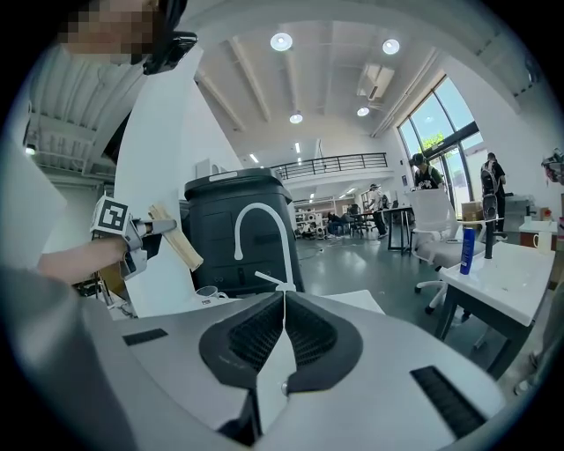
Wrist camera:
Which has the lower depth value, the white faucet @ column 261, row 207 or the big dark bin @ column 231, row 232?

the white faucet

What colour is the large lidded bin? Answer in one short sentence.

The bin is dark grey, almost black.

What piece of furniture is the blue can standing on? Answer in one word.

Table

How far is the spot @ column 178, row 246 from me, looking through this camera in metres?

0.28 meters

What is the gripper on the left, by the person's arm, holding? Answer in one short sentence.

It is holding a flat, tan-coloured object.

